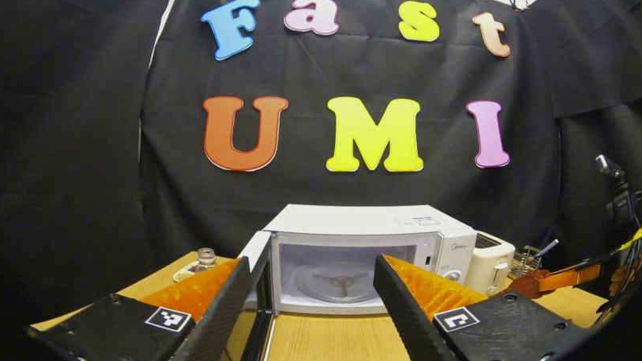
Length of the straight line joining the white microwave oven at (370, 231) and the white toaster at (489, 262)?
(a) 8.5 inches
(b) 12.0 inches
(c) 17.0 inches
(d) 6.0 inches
(b)

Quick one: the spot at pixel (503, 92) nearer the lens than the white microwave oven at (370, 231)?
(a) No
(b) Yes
(a)

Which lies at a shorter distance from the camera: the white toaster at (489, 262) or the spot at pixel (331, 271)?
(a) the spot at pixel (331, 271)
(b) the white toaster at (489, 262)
(b)

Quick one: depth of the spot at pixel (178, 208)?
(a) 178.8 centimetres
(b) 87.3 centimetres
(b)

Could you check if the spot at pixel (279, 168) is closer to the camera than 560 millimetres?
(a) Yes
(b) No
(b)

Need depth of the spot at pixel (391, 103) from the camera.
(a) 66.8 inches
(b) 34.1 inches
(b)

